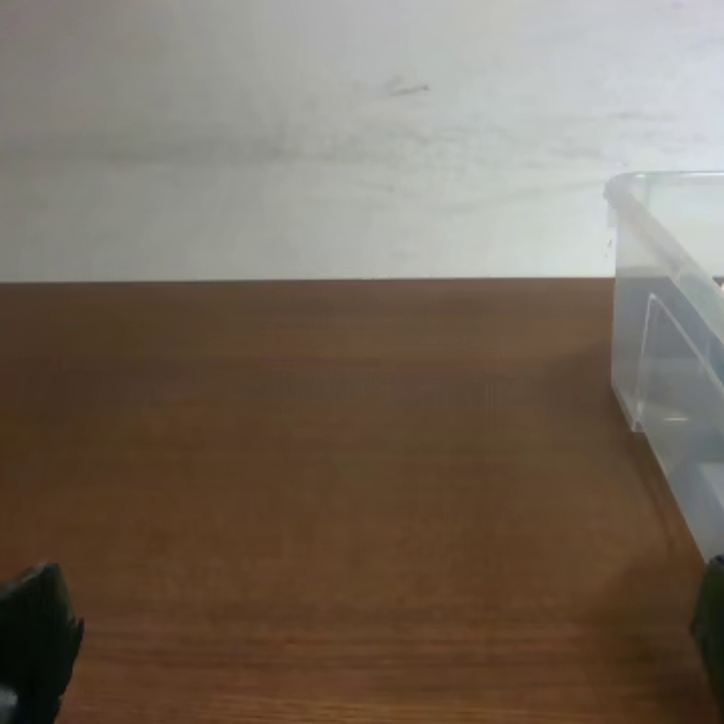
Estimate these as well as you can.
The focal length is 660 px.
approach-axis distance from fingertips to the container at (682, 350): 20.8 centimeters.
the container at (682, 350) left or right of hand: Right.
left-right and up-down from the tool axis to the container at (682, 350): 13.7 centimeters right, 5.7 centimeters down.
